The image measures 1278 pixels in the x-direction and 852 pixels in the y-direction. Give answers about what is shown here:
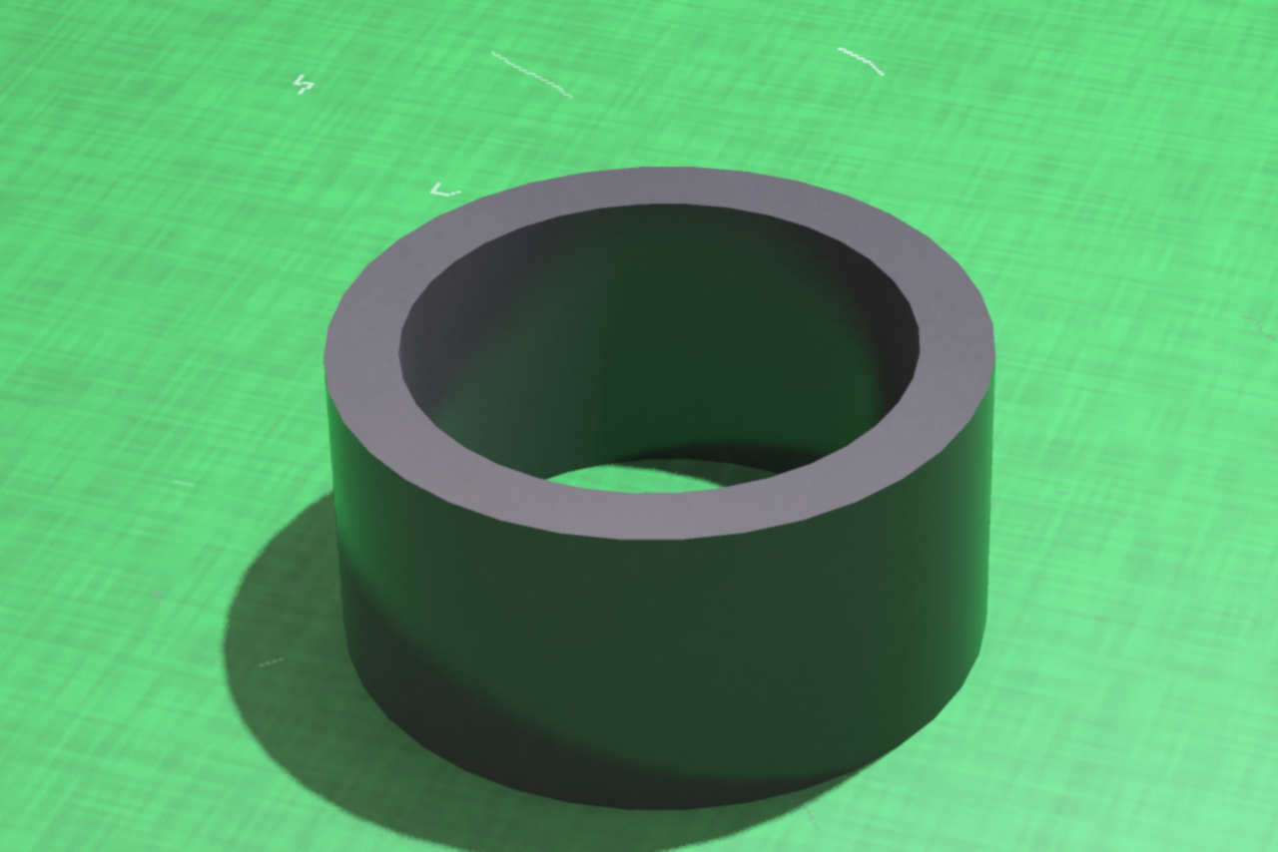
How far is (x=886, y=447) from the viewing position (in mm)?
591

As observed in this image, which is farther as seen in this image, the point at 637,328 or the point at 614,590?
the point at 637,328

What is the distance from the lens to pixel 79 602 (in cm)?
64.5

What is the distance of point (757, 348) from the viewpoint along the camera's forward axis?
657 mm

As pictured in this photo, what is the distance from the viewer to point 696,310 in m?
0.66

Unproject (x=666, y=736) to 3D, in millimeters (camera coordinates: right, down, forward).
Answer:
(4, 44, 594)

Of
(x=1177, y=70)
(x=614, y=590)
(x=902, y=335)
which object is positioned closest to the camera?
(x=614, y=590)

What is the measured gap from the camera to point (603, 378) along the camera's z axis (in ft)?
2.17

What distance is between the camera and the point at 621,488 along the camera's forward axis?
666 mm

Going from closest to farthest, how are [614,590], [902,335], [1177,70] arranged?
[614,590]
[902,335]
[1177,70]

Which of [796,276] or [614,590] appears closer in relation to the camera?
[614,590]

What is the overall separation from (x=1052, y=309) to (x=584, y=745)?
0.488ft

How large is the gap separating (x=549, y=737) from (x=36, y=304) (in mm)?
160

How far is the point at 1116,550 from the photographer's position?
25.60 inches

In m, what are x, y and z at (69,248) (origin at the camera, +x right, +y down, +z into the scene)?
(-0.098, -0.031, 0.728)

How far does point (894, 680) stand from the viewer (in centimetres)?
60.4

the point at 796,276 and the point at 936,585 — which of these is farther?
the point at 796,276

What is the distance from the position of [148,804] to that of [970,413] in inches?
5.13

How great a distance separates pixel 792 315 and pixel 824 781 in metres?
0.08

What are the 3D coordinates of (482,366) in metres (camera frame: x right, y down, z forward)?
(-0.024, -0.009, 0.648)

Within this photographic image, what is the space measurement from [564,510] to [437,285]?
63 millimetres

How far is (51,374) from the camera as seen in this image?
696 mm

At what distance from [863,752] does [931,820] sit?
0.02 meters
